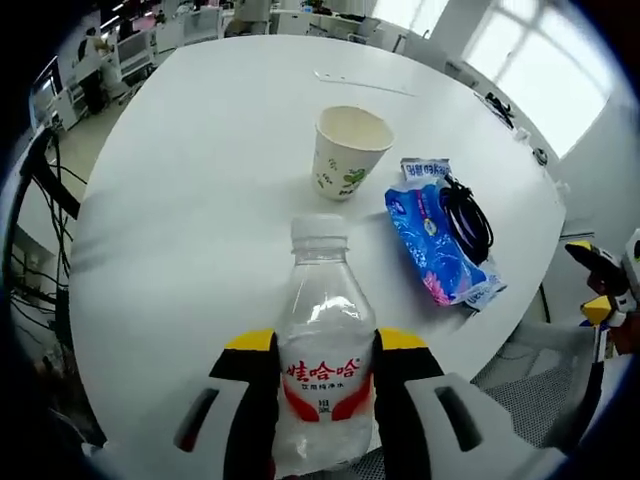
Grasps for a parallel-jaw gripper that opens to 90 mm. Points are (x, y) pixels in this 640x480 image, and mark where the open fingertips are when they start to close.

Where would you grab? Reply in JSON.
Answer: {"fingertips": [[304, 134], [389, 167]]}

